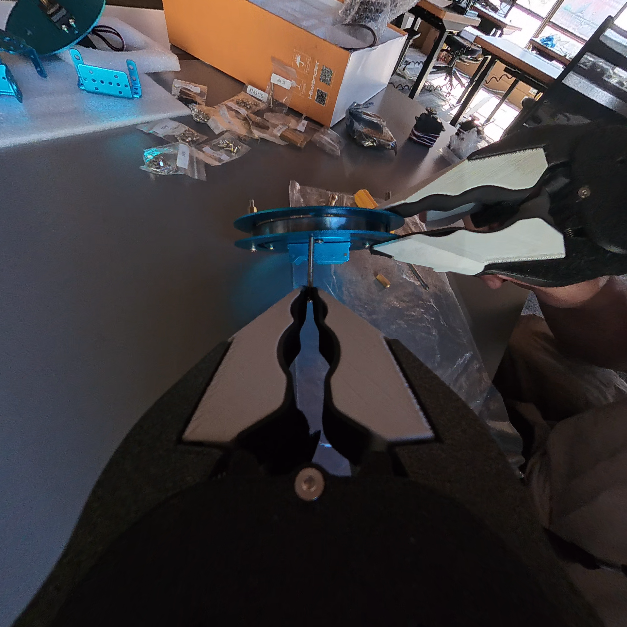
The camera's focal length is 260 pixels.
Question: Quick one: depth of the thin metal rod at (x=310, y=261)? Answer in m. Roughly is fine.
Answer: Looks like 0.15 m.

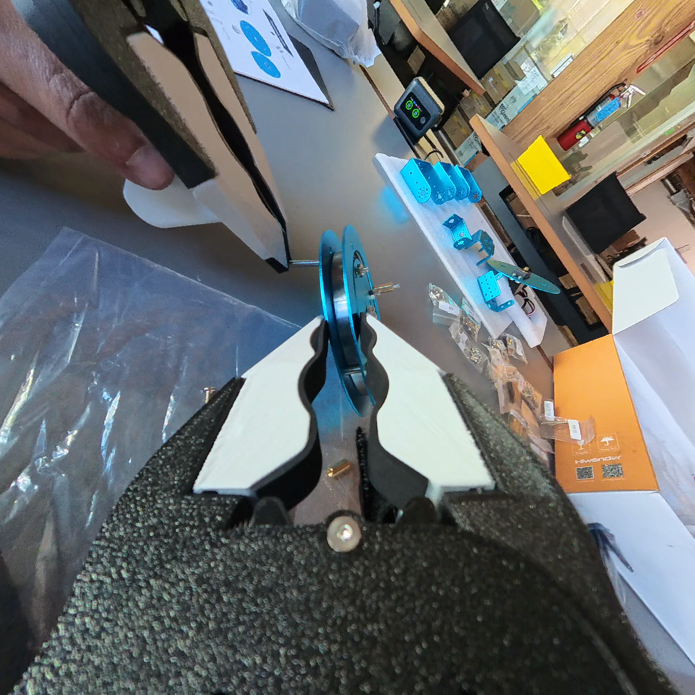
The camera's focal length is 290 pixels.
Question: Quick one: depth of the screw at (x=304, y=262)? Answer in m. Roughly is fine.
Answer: Looks like 0.18 m.

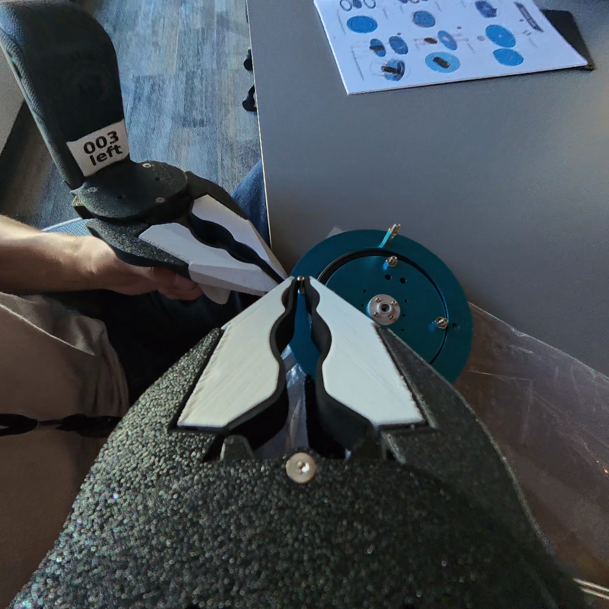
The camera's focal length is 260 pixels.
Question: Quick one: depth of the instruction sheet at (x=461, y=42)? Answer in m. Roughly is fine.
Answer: Looks like 0.31 m.

